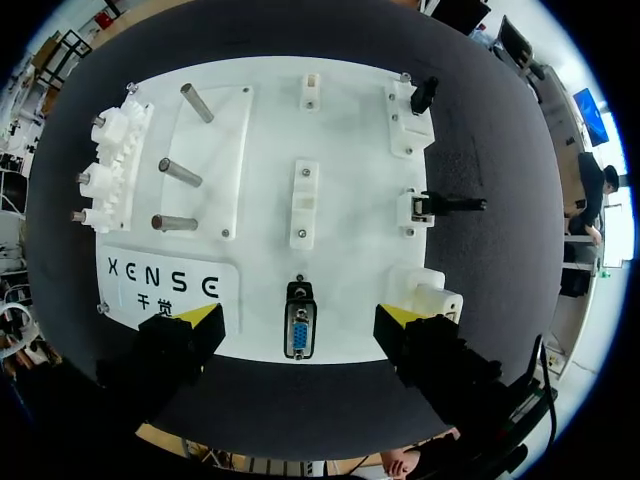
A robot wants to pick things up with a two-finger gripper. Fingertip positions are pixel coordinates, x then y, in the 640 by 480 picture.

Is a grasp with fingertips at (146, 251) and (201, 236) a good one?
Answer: No

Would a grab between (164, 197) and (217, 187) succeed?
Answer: Yes

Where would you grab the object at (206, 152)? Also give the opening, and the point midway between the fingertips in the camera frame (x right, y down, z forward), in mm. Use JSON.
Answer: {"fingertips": [[138, 203], [250, 188]], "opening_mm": 87, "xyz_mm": [-77, -24, 116]}

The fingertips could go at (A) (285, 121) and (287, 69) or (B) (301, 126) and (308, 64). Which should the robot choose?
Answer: B

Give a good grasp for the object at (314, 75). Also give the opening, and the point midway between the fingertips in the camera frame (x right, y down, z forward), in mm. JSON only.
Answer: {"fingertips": [[286, 93], [332, 94]], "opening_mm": 35, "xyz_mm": [1, -107, 136]}

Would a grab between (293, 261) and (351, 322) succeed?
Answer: No

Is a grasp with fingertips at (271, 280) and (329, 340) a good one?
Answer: Yes

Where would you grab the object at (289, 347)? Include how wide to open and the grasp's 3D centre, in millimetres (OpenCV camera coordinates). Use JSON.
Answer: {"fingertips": [[267, 313], [329, 314]], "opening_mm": 38, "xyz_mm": [-6, 49, 123]}

